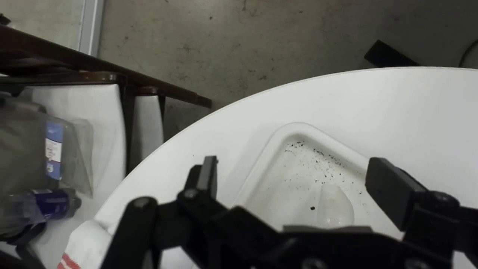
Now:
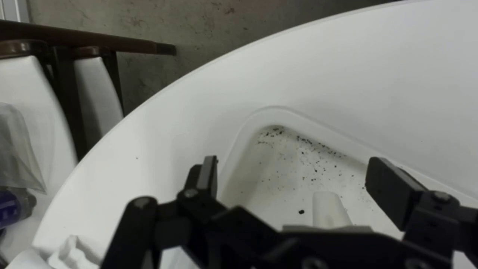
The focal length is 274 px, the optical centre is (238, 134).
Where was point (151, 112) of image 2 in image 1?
[211, 124]
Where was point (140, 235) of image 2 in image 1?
on the gripper
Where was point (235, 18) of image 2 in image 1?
[266, 83]
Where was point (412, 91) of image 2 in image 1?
[396, 127]
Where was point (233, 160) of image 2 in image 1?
[267, 157]
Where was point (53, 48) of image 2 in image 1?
[126, 84]
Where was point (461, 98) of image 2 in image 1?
[429, 135]
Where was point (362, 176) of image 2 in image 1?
[360, 182]
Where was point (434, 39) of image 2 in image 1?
[410, 95]
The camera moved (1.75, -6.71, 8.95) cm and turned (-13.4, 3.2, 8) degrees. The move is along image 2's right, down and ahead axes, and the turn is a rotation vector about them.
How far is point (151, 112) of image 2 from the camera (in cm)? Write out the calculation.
In image 1: (211, 124)
Lens distortion: small
Without the rotation = (211, 124) rotated by (13.4, -3.2, -8) degrees = (188, 63)
Shift in y = 63 − 112 = -49 px
Pixels from centre = 63 − 134 = -71 px
Depth = (focal length × move down − pixels from centre × move ahead) ÷ shift = (274 × (-6.71) − (-71) × 8.95) ÷ (-49) = (-1838.54 − (-635.45)) ÷ (-49) = -1203.09 ÷ (-49) = 24.6 cm
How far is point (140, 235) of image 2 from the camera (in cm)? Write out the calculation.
In image 1: it moves with the camera, so can't triangulate
Depth by eye ≈ 9.2 cm
